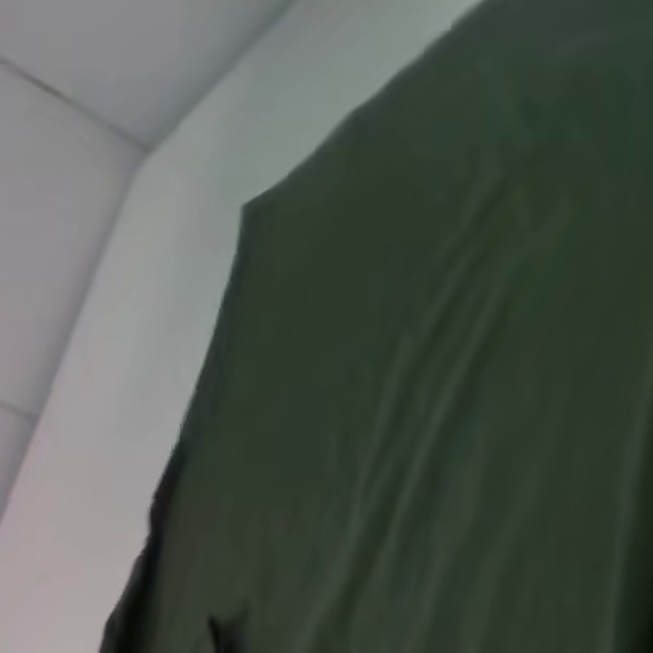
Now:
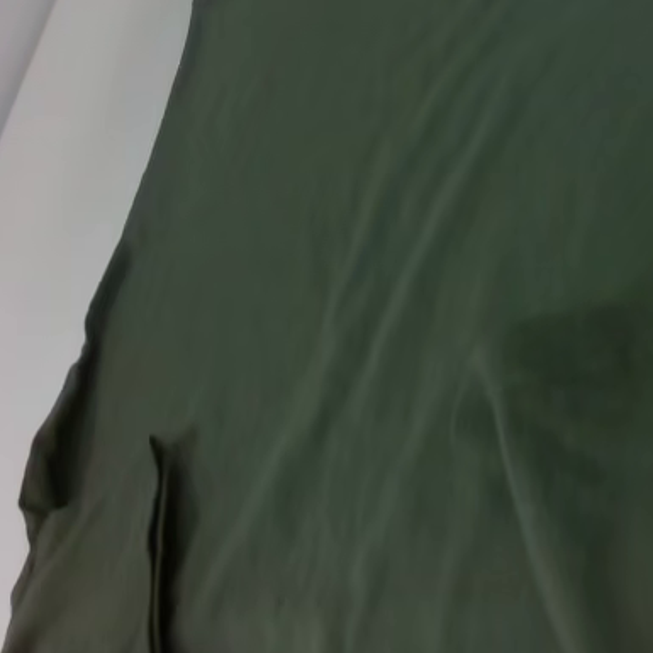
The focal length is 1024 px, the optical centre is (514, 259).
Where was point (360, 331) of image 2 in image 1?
[384, 513]
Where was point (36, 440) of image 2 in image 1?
[108, 626]
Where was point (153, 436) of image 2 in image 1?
[211, 616]
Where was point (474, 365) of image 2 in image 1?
[476, 539]
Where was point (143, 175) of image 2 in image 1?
[198, 378]
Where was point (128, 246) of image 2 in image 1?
[185, 443]
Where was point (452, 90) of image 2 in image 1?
[455, 300]
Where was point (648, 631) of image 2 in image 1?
out of view
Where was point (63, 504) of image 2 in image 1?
out of view
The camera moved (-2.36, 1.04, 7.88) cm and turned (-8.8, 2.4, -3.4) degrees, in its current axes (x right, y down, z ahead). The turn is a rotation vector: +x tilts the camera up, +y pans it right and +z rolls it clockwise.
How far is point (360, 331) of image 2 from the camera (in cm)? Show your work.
Same point in image 1: (384, 513)
Lens distortion: small
Without the rotation = (384, 513) rotated by (8.8, -2.4, 3.4) degrees = (334, 343)
Disparity in x = 334 - 360 = -26 px
Pixels from centre = 334 - 514 = -180 px
Depth = (focal length * move right - pixels from centre * move ahead) / disparity = (1024 * (-2.36) - (-180) * 7.88) / (-26) = (-2416.64 - (-1418.4)) / (-26) = -998.24 / (-26) = 38.4 cm
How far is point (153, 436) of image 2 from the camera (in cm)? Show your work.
Same point in image 1: (211, 616)
Lens distortion: small
Without the rotation = (211, 616) rotated by (8.8, -2.4, 3.4) degrees = (161, 432)
Disparity in x = 161 - 153 = 8 px, too small to triangulate
Depth: about 46.8 cm
